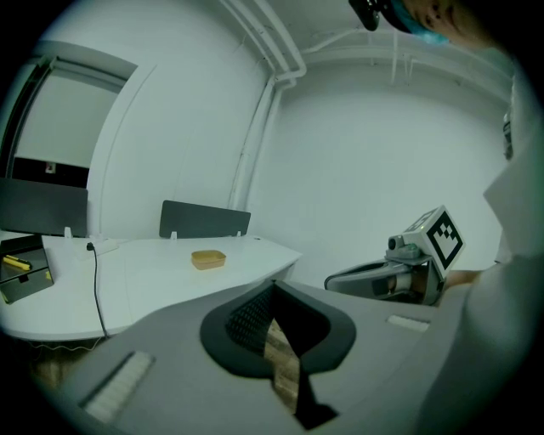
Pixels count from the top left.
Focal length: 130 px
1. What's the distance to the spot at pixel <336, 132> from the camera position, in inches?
roughly 44.1 in
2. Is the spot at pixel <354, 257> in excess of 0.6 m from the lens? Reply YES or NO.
YES
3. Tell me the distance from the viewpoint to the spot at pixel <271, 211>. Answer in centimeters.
roughly 138.6 cm
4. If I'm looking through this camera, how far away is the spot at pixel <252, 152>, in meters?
roughly 1.301 m
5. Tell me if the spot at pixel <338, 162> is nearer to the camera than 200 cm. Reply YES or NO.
YES
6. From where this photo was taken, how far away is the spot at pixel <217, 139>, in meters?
roughly 0.929 m
